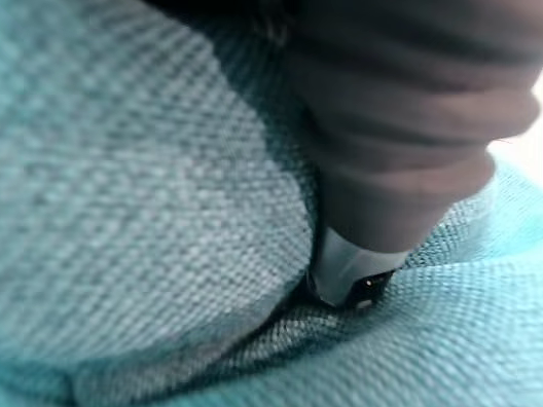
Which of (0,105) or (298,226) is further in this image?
(298,226)

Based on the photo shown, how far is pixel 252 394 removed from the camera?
68 mm

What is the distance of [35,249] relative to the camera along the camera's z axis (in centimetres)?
5.6

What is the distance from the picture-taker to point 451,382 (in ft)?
0.202

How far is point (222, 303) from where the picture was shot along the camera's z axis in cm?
7.1

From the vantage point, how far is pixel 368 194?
64mm

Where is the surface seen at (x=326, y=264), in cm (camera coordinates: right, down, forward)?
(1.3, 1.5, 7.4)

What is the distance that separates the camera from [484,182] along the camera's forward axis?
2.45 inches

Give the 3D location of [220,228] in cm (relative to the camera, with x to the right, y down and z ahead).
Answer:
(-1.1, 0.5, 6.6)

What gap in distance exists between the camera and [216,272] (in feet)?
0.222

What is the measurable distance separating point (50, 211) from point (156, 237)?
17 mm

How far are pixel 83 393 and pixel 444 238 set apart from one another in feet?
0.313

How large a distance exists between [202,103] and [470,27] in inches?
1.78

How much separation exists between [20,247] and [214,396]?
4.8cm

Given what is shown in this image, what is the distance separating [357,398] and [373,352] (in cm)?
1.1

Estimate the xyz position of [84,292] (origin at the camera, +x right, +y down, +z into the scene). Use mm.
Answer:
(-34, 17, 60)

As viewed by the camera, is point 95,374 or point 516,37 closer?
point 516,37

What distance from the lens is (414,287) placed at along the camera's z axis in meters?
0.078

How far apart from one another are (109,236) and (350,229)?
4.8 cm

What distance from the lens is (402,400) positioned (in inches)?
2.39
